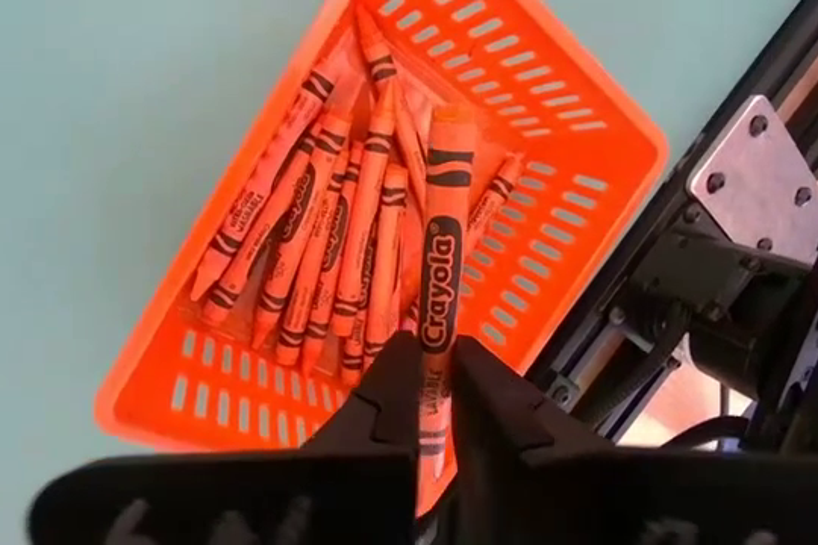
What distance lies between the orange tray near column 565, row 137 and the tips of the gripper? -> Something like 4.3 inches.
Does the hand have to go higher or lower in its camera image to point at the orange crayon near column 437, row 280? -> I'd say up.
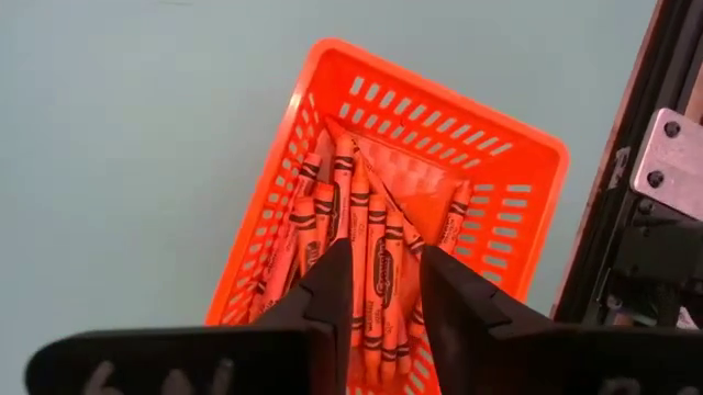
What distance lies between the dark frame rail near column 615, row 219 and the tips of the gripper? -> Something like 6.2 inches.
Does the hand have to go higher or lower in its camera image to point at the orange tray near column 516, row 165? -> I'd say up.
